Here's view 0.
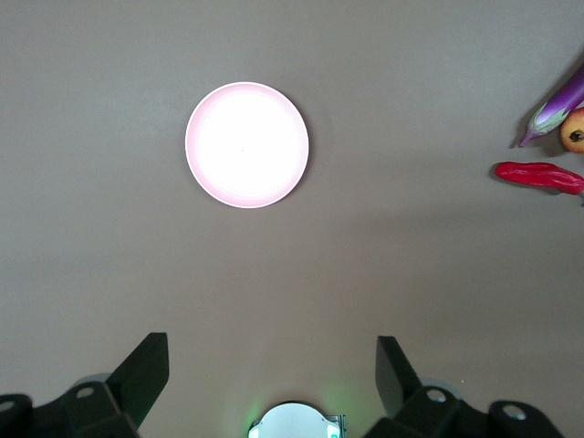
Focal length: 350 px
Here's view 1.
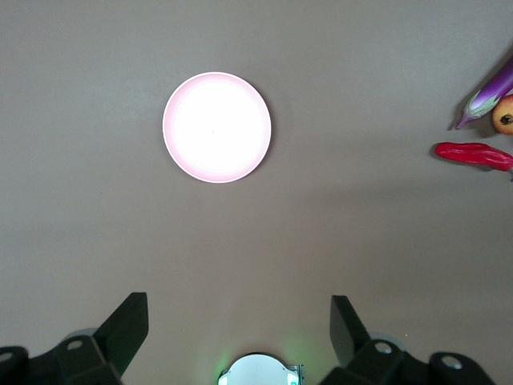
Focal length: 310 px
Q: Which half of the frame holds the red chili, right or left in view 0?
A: Right
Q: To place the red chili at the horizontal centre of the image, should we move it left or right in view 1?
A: Left
